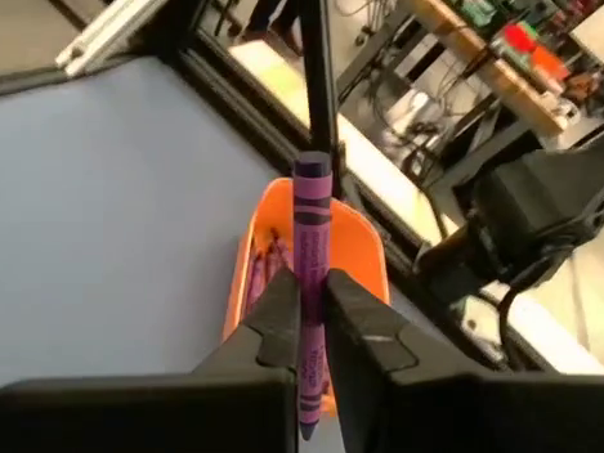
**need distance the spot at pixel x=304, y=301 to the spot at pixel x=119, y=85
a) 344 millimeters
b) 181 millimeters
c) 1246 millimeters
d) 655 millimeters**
a

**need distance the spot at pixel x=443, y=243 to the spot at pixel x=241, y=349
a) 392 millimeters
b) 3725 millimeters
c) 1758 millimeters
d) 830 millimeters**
a

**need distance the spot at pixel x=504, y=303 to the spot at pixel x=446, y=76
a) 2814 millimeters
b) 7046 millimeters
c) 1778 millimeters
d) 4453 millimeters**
a

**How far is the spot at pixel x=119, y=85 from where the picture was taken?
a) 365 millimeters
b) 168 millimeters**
a

